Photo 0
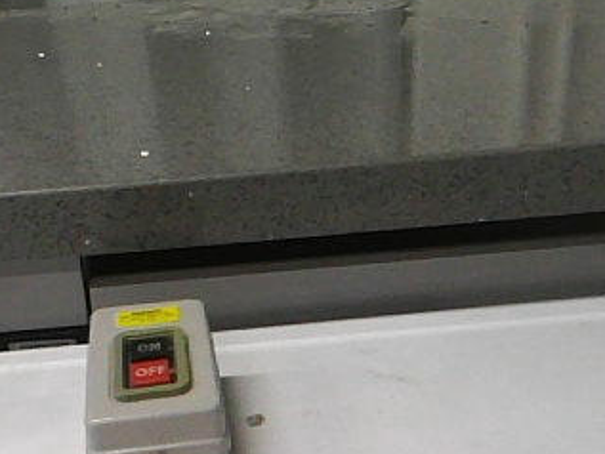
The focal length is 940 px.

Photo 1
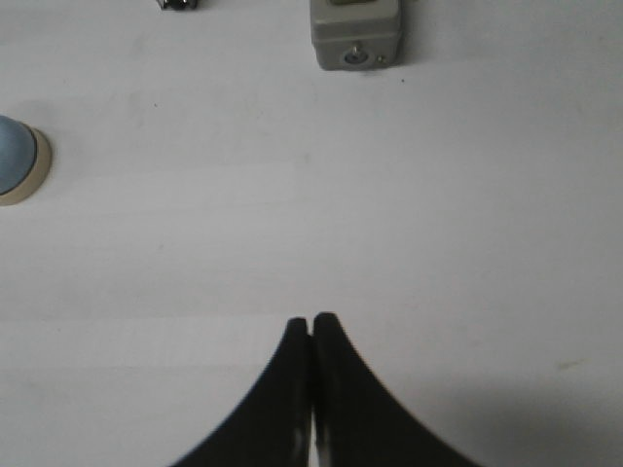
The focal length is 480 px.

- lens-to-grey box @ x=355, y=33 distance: 31.8 centimeters.
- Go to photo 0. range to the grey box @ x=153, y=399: 38.3 centimeters.
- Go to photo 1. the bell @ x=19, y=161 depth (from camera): 33.4 centimeters.
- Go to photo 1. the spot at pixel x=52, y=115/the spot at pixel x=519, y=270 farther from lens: The spot at pixel x=52, y=115.
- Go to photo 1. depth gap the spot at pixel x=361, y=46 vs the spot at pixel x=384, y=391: 24.7 centimeters.
